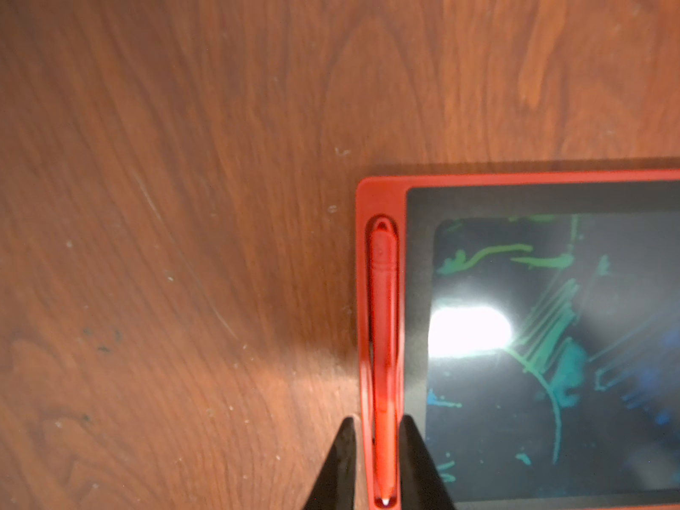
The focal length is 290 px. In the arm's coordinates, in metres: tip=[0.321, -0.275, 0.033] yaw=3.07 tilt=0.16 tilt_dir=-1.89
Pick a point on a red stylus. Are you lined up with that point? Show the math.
Red stylus: pixel (384, 353)
Spot straight below the gripper: (380, 407)
Gap right in the image ≈ 0.002 m
Gap up in the image ≈ 0.020 m
Image right, in the arm's axes = (cos(yaw), sin(yaw)) = (cos(3.07), sin(3.07)) = (-0.997, 0.072)
Image up, in the arm's axes = (-sin(yaw), cos(yaw)) = (-0.072, -0.997)
Move = gap right × image right + gap up × image up = 0.002 × (-0.997, 0.072) + 0.020 × (-0.072, -0.997) = (-0.003, -0.020) m
Goal = tip + move = (0.321, -0.275) + (-0.003, -0.020) = (0.318, -0.295) m
Length of the move = √((-0.003)² + (-0.020)²) = 0.02022 m
Lined up (within 0.02 m)? 0.02022 ≥ 0.02, so no
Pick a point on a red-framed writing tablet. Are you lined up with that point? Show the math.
Red-framed writing tablet: pixel (417, 308)
Spot straight below the gripper: (380, 407)
Gap right in the image ≈ 0.013 m
Gap up in the image ≈ 0.033 m
Image right, in the arm's axes = (cos(yaw), sin(yaw)) = (cos(3.07), sin(3.07)) = (-0.997, 0.072)
Image up, in the arm's axes = (-sin(yaw), cos(yaw)) = (-0.072, -0.997)
Move = gap right × image right + gap up × image up = 0.013 × (-0.997, 0.072) + 0.033 × (-0.072, -0.997) = (-0.015, -0.032) m
Goal = tip + move = (0.321, -0.275) + (-0.015, -0.032) = (0.306, -0.307) m
Length of the move = √((-0.015)² + (-0.032)²) = 0.035 m
Lined up (within 0.02 m)? 0.035 ≥ 0.02, so no
